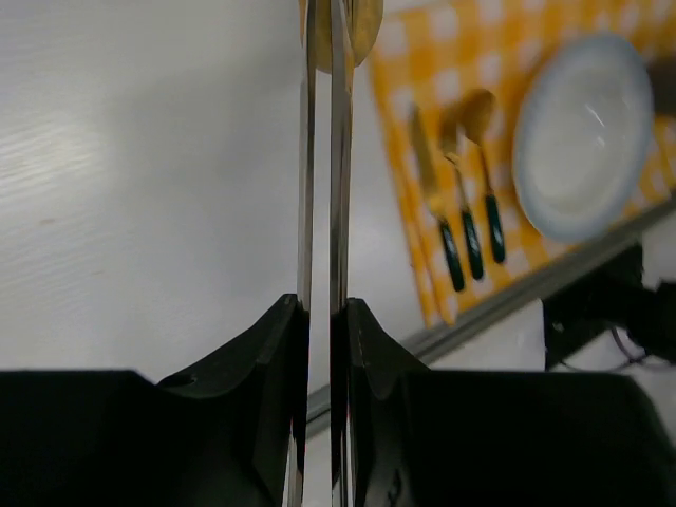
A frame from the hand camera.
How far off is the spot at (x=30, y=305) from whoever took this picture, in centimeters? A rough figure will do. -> 27 cm
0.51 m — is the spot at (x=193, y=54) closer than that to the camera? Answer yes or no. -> Yes
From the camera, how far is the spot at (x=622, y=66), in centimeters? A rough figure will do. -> 43 cm
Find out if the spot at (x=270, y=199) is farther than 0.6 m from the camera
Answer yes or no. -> No
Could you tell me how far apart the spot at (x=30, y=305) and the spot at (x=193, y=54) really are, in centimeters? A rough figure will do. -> 20 cm
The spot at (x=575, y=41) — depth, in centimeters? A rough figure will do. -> 38 cm
